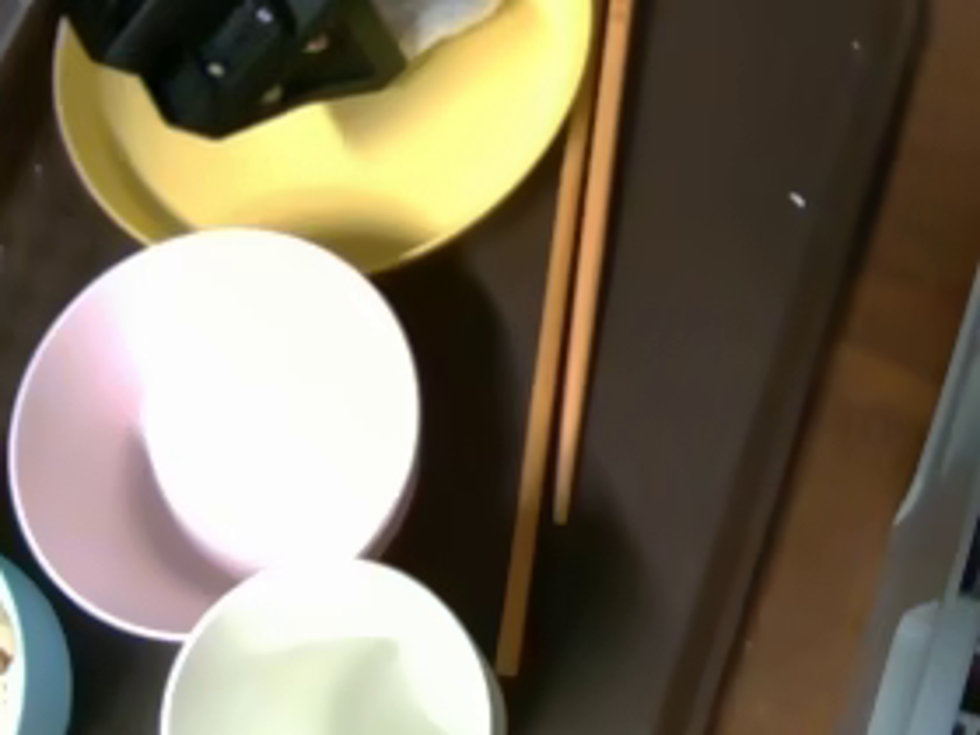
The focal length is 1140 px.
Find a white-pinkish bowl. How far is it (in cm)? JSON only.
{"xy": [215, 432], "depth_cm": 35.5}
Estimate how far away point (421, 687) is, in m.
0.276
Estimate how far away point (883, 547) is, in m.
0.340
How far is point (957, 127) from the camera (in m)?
0.372
